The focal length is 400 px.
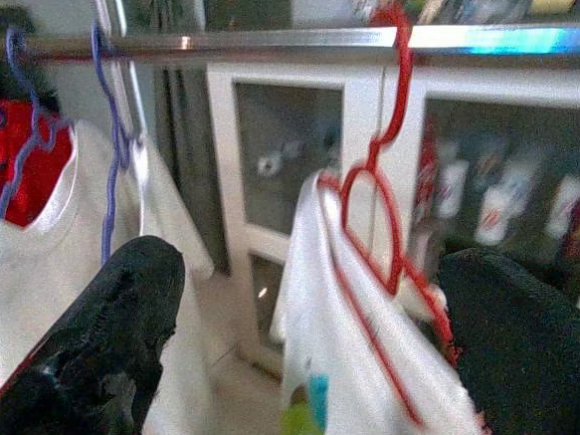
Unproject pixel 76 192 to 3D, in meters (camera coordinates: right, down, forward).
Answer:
(-0.231, -0.027, 0.428)

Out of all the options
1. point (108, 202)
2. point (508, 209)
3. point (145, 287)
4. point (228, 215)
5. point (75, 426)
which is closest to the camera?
point (75, 426)

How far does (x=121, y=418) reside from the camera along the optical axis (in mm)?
66

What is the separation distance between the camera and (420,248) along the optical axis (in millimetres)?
734

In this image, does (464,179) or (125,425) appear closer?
(125,425)

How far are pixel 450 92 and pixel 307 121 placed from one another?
40.2 centimetres

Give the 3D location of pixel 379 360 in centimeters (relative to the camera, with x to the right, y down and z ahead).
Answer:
(5.3, 8.5, 24.1)

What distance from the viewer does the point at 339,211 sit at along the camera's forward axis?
1.030 feet

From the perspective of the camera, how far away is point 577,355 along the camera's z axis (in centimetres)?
6.3

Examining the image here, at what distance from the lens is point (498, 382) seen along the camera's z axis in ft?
0.265

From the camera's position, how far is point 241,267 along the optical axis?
3.292ft

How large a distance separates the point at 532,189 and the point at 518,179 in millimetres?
25

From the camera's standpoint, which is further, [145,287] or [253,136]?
[253,136]

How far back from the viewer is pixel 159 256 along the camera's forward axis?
89 millimetres

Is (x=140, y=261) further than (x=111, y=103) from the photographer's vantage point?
No

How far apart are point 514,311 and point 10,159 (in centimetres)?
57.9

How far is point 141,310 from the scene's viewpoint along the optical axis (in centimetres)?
7.6

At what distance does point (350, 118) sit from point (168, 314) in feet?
2.044

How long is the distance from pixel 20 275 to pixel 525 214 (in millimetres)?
685

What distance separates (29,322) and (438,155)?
1.974 feet

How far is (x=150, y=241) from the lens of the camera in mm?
94

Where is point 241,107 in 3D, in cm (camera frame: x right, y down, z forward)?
(-10.1, -22.5, 82.2)

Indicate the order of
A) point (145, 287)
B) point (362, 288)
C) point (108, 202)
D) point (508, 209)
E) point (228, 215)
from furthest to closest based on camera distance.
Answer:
1. point (228, 215)
2. point (508, 209)
3. point (108, 202)
4. point (362, 288)
5. point (145, 287)
